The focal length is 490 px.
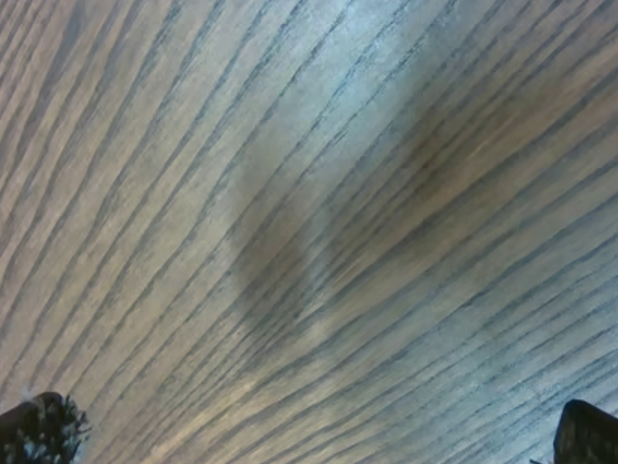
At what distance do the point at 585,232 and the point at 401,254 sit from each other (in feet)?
0.170

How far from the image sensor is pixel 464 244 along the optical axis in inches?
5.62

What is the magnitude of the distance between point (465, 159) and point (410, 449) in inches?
4.05

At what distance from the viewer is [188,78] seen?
15.1 centimetres

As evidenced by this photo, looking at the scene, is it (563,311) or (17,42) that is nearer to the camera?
(563,311)

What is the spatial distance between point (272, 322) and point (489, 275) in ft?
0.240

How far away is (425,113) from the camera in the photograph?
0.444ft

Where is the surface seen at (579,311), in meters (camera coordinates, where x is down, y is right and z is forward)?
(0.023, 0.080, 0.140)

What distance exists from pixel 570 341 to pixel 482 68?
84mm

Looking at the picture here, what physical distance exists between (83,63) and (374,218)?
4.14 inches

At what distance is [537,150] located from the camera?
0.130 metres

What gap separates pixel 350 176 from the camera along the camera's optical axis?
5.76 inches

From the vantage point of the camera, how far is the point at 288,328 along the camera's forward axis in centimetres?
16.7

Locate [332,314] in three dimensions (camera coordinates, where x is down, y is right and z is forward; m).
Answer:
(0.027, 0.008, 0.161)

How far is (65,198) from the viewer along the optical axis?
0.576ft

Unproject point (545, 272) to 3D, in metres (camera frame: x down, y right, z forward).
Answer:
(0.012, 0.069, 0.139)

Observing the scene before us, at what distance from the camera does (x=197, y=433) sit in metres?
0.192

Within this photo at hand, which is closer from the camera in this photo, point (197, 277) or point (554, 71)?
point (554, 71)

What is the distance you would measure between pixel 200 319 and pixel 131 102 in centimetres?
7.7

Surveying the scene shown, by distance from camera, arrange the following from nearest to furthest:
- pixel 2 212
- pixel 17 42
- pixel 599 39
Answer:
pixel 599 39 < pixel 17 42 < pixel 2 212

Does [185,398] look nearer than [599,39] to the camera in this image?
No

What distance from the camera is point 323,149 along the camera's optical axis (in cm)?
14.6

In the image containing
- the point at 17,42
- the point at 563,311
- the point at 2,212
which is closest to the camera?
the point at 563,311
